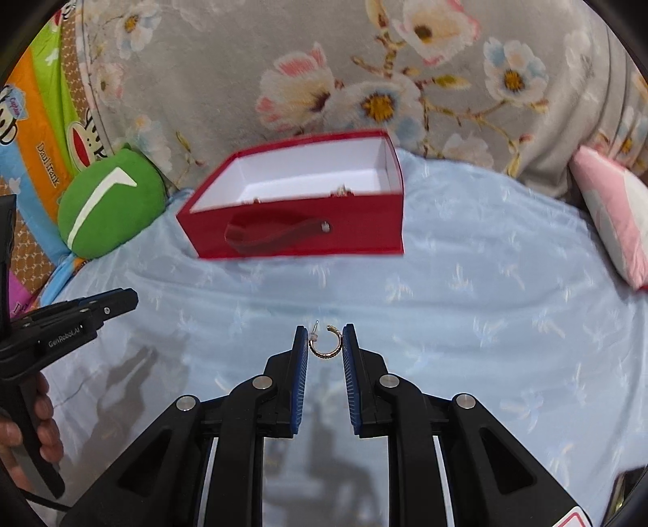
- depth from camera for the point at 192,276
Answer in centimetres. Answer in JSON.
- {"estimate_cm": 34.9}
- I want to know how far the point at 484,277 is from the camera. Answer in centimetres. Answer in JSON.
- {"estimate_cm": 27.7}
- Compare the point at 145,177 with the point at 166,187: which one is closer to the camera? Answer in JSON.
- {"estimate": "point at 145,177"}
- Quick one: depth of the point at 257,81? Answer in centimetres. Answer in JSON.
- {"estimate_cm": 39.4}
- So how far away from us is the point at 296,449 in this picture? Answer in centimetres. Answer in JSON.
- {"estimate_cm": 16.0}
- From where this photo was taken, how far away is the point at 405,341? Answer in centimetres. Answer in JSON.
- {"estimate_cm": 22.7}
